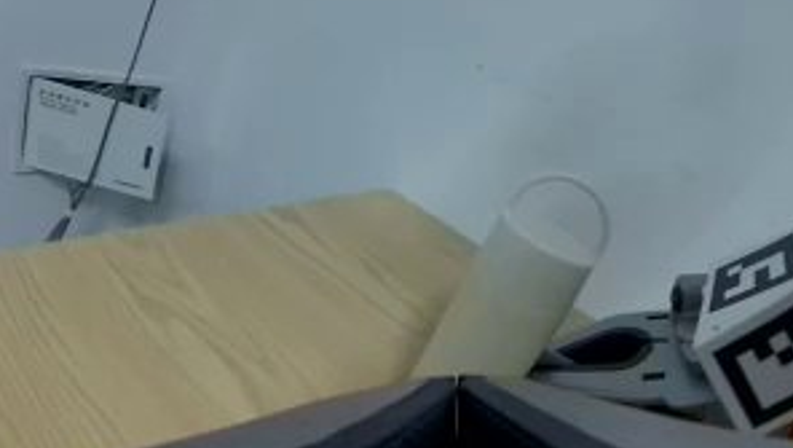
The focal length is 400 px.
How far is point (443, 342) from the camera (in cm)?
22.6
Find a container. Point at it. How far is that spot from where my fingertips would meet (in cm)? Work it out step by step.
Where the fingertips would meet: pixel (476, 356), depth ~ 11.0 cm
Container: pixel (515, 277), depth ~ 19.6 cm
Forward = object depth - fingertip depth = 19.6 - 11.0 = 8.6 cm
Right of the fingertips ~ 2.5 cm
Down from the fingertips ~ 0.0 cm
Total distance = sqrt(forward**2 + right**2 + down**2) = sqrt(8.6**2 + 2.5**2 + 0.0**2) = 9.0 cm
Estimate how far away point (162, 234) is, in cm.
32.3
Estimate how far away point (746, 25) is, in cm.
44.2
